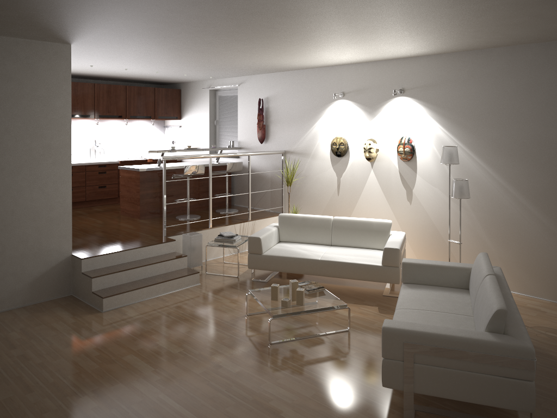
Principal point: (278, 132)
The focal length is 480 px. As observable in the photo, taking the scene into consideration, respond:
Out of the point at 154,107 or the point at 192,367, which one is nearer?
the point at 192,367

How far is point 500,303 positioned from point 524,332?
21 cm

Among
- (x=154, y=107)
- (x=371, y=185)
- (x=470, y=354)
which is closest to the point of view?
(x=470, y=354)

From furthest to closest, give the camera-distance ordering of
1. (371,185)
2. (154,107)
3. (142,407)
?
(154,107), (371,185), (142,407)

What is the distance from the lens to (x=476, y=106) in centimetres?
568

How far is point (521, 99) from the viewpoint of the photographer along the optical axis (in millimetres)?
5331

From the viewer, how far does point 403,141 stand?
6.30 meters

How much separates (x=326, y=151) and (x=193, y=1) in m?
4.19

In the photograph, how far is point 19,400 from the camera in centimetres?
327

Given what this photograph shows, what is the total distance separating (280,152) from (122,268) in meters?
3.27

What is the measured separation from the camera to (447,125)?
5931mm

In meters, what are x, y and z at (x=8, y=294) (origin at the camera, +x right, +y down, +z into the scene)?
(-2.77, 1.66, 4.89)

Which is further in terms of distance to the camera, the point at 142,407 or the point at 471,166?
the point at 471,166

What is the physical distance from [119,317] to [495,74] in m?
4.86

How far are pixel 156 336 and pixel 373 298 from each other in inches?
91.9

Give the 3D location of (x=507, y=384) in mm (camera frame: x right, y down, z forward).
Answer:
(1371, 1505, 2849)

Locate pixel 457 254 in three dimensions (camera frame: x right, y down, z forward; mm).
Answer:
(2202, 1495, 5853)

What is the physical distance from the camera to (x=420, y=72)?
618 cm

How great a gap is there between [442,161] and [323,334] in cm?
232

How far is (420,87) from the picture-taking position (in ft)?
20.3

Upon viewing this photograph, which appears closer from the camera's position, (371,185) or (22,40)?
(22,40)

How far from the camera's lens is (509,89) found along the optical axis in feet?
17.8

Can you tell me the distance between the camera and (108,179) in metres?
8.78
